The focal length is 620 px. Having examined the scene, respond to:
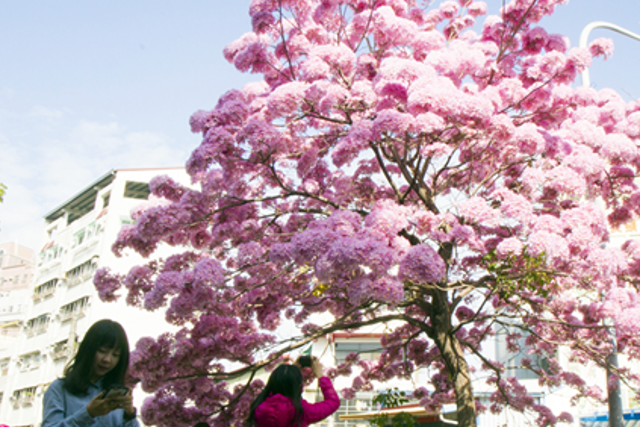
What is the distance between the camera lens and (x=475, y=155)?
25.3 feet

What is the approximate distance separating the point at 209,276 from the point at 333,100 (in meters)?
2.32

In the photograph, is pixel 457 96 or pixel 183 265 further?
pixel 183 265

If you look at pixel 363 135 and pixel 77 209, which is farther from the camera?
pixel 77 209

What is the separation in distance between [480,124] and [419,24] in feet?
10.2

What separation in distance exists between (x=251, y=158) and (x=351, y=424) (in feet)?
82.7

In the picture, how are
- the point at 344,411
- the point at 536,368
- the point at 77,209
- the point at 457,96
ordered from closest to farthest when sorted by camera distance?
1. the point at 457,96
2. the point at 536,368
3. the point at 344,411
4. the point at 77,209

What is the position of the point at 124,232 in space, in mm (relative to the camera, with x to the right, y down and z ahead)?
(-2352, 234, 7754)

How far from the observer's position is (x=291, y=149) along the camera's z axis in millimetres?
7698

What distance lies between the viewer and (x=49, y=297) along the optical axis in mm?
51824

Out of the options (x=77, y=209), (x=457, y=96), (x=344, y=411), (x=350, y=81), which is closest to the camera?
(x=457, y=96)

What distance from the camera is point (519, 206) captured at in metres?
6.58

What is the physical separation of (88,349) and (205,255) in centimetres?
548

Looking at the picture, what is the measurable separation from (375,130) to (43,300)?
52052 millimetres

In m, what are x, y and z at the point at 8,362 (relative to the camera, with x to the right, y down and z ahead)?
(-26.09, 12.57, 54.17)

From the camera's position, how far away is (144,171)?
4990 cm

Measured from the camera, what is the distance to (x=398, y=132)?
20.8 ft

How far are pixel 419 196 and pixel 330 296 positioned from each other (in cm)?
174

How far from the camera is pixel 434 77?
6649mm

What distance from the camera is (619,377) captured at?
7.47 metres

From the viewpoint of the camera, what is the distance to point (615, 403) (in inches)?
318

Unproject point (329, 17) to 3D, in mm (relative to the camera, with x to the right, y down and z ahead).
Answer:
(133, -2644, 8519)

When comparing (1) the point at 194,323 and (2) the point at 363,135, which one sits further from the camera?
(1) the point at 194,323
